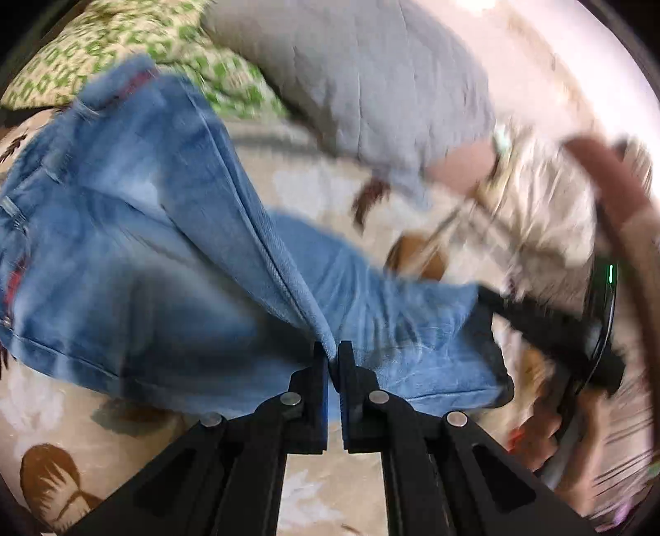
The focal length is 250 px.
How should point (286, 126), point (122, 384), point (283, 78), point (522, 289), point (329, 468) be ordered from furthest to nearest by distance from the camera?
1. point (522, 289)
2. point (286, 126)
3. point (283, 78)
4. point (329, 468)
5. point (122, 384)

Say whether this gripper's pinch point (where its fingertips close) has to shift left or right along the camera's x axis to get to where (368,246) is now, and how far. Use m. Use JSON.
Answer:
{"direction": "right", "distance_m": 0.047}

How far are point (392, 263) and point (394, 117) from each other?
212 millimetres

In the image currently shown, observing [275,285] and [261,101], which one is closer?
[275,285]

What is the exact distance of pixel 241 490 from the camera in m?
0.040

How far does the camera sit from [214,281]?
0.157 m

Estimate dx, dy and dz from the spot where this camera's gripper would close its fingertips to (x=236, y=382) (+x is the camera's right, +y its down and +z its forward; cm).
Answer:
(-5.8, 2.8, 1.5)

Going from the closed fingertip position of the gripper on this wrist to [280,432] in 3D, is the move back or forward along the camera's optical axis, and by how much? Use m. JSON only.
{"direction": "back", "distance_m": 0.070}

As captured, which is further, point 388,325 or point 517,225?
point 517,225

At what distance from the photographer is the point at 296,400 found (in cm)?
7.4

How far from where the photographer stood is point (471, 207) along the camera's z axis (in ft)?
1.644

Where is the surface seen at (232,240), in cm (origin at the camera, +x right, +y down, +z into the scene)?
(-5.2, -2.4, 12.9)

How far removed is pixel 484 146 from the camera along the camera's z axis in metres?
0.431

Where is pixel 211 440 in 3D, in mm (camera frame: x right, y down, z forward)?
(-33, 43, 55)

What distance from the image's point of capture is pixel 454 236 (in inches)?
15.64

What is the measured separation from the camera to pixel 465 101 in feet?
1.050

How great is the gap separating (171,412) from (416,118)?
0.440m

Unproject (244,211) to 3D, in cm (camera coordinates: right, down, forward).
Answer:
(-4.5, -3.8, 12.4)

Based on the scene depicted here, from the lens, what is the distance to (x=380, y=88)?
27.5 cm

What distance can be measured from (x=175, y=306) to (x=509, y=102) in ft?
2.867

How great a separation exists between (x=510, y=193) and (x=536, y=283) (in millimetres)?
218

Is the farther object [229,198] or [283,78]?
[283,78]

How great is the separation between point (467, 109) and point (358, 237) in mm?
351

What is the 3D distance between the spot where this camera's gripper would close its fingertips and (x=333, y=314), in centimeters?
5.5

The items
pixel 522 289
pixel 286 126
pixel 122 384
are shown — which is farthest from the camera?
pixel 522 289

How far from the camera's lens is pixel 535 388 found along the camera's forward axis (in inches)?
11.34

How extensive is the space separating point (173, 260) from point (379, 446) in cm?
16.2
